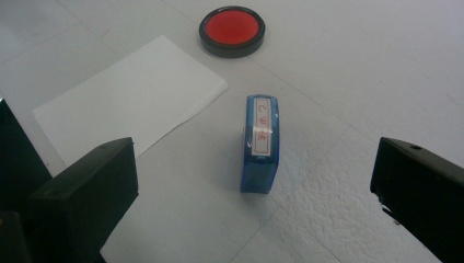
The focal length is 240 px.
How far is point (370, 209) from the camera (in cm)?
16.5
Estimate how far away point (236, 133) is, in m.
0.200
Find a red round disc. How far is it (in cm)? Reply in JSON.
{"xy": [232, 27], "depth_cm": 24.8}
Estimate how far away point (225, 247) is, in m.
0.158
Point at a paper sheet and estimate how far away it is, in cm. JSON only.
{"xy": [146, 95], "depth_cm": 22.3}
